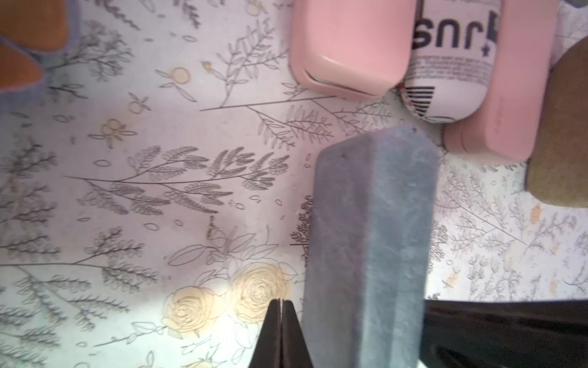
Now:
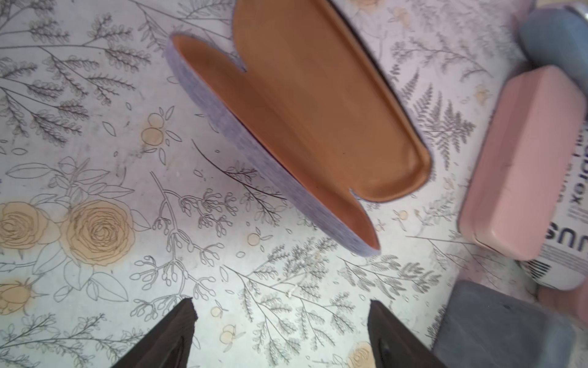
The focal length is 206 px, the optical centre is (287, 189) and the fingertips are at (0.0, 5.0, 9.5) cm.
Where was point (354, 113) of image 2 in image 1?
out of view
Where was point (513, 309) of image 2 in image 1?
[347, 154]
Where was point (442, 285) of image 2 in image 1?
[296, 170]
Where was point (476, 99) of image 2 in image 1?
out of view
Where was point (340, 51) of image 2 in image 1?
out of view
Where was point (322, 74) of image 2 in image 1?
out of view
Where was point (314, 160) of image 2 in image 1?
out of view
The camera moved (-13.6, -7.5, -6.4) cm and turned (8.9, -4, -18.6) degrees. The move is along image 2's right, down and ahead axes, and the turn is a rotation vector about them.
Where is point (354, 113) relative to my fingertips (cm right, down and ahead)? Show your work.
Same point in image 1: out of view, so can't triangulate
Depth ≈ 13.6 cm
Right of the camera ≈ 4.4 cm
Down from the camera ≈ -4.8 cm
From the fingertips = (right, down, depth) - fingertips = (4.4, -4.8, 13.6) - (0.0, 5.0, 9.5) = (4.4, -9.8, 4.1) cm
Between the fingers? no
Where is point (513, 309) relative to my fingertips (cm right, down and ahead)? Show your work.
Same point in image 1: (347, 154)
Lens distortion: small
Corrected for the turn = (347, 154) rotated by (-8.9, 4, 18.6) degrees = (365, 209)
Parallax in x = 365 - 513 = -148 px
Pixels from centre = 365 - 287 = 78 px
Depth = (focal length · move right - pixels from centre · move ahead) / parallax = (206 · (-13.6) - 78 · (-6.4)) / (-148) = (-2801.6 - (-499.2)) / (-148) = -2302.4 / (-148) = 15.6 cm
Right of the camera ≈ 17.2 cm
Down from the camera ≈ 8.5 cm
From the fingertips = (right, down, depth) - fingertips = (17.2, 8.5, 15.6) - (0.0, 5.0, 9.5) = (17.2, 3.5, 6.1) cm
Between the fingers? no
